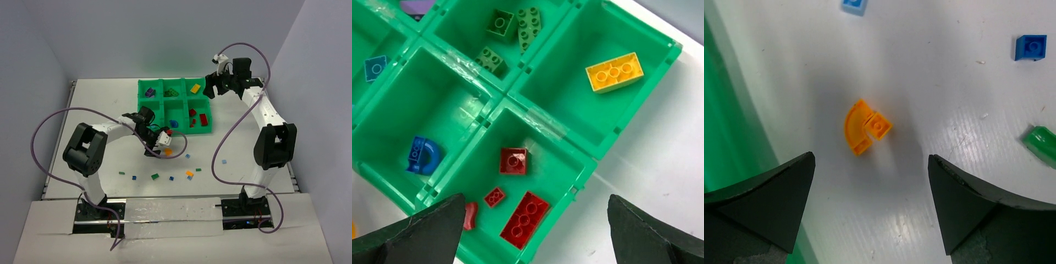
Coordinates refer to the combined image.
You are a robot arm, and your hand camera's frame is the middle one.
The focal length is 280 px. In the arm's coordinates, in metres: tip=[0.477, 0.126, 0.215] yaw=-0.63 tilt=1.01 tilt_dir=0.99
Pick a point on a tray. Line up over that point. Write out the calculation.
Tray: pixel (549, 129)
Going straight down, the gripper lands at: (555, 202)
Error right in the picture ≈ -0.001 m
Error up in the picture ≈ 0.072 m
Picture right, in the arm's axes = (cos(yaw), sin(yaw)) = (cos(-0.63), sin(-0.63)) = (0.808, -0.589)
Picture up, in the arm's axes = (-sin(yaw), cos(yaw)) = (0.589, 0.808)
Move = error right · picture right + error up · picture up = -0.001 · (0.808, -0.589) + 0.072 · (0.589, 0.808) = (0.042, 0.059) m
Goal = tip + move = (0.477, 0.126) + (0.042, 0.059) = (0.519, 0.185) m
Distance to move = √(0.042² + 0.059²) = 0.072 m
Lined up before the move (within 0.02 m)? 0.072 ≥ 0.02, so no
